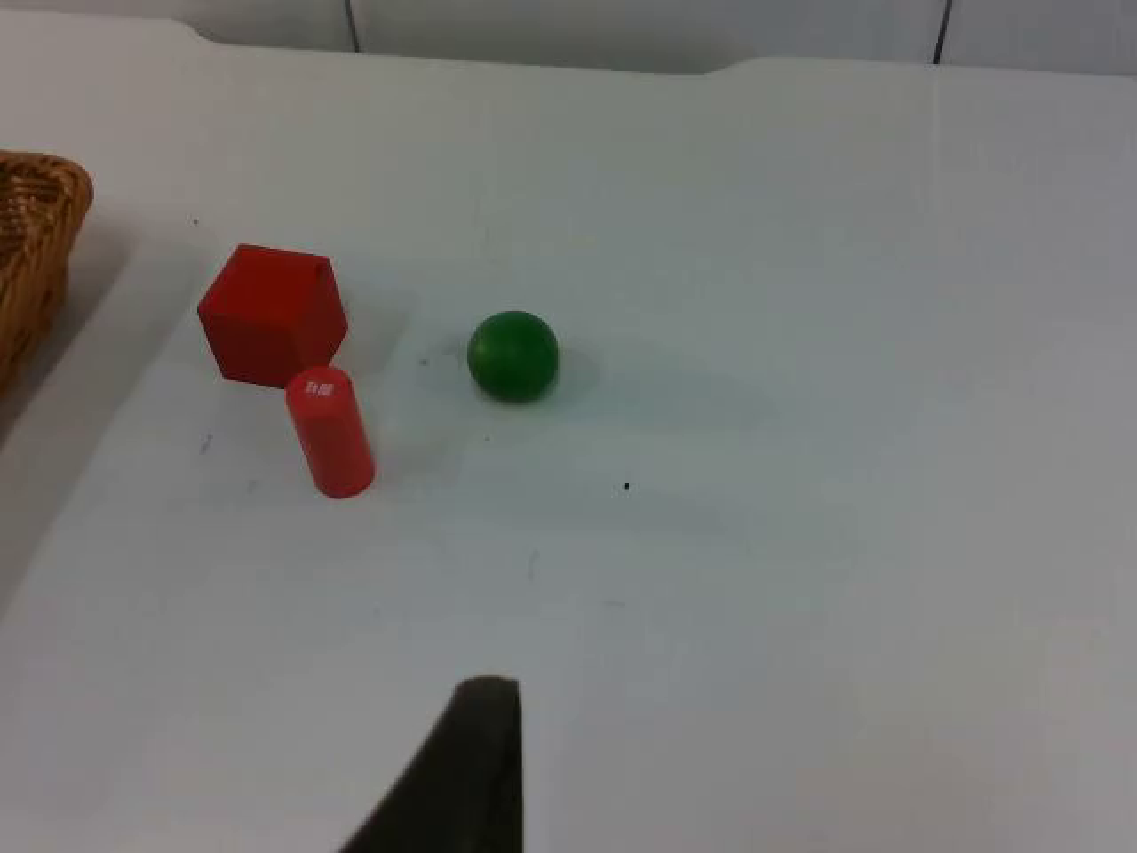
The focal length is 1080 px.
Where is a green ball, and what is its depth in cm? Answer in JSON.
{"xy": [510, 354], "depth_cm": 50.8}
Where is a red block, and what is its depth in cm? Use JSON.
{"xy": [274, 320], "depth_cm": 50.6}
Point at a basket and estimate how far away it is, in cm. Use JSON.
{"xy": [45, 191], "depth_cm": 56.1}
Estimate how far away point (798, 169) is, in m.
0.65
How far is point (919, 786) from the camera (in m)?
0.40
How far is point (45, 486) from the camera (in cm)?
50.2
